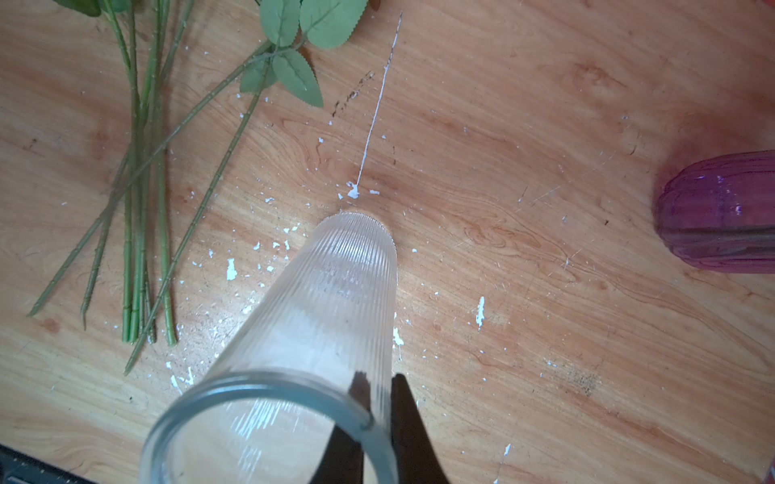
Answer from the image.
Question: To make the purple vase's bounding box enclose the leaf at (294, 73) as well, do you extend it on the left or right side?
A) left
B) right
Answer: A) left

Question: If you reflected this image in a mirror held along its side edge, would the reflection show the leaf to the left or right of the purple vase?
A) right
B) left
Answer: A) right

